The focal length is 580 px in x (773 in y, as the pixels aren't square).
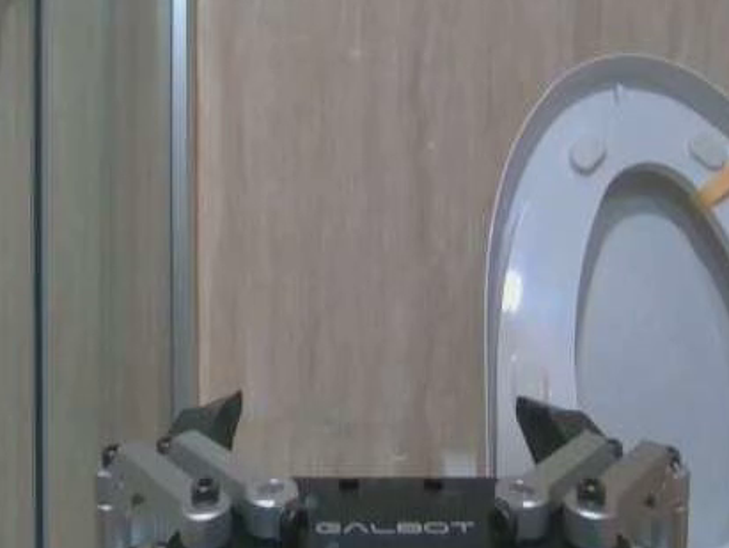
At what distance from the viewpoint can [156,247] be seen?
0.819m

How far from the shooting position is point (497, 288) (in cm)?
61.0

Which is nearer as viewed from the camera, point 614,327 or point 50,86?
point 50,86

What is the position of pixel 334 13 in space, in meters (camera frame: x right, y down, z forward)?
(-0.052, -0.313, 0.893)

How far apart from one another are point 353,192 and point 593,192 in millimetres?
385

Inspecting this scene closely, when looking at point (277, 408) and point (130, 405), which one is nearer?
point (130, 405)

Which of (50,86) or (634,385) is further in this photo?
(634,385)

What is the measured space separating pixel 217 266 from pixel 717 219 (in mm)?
676

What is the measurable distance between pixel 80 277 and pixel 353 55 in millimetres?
487

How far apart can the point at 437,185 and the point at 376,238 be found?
11.4 cm

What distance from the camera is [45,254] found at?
0.507 m

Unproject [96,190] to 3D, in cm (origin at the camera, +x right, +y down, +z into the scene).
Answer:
(-30.7, -7.2, 63.9)

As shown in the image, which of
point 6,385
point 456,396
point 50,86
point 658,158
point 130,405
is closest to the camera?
point 6,385

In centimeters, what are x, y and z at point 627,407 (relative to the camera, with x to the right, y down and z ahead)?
(28.4, 10.8, 63.3)

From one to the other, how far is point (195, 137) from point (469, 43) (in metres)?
0.448

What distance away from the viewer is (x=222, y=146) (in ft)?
2.952

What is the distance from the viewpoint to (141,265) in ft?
2.558

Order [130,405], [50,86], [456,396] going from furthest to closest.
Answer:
[456,396] → [130,405] → [50,86]

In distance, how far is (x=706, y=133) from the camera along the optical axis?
0.633 meters

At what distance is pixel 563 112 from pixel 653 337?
0.707 ft

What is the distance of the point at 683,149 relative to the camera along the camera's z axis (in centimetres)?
63.2

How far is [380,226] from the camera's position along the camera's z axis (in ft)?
2.937

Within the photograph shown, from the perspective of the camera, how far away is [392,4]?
892mm
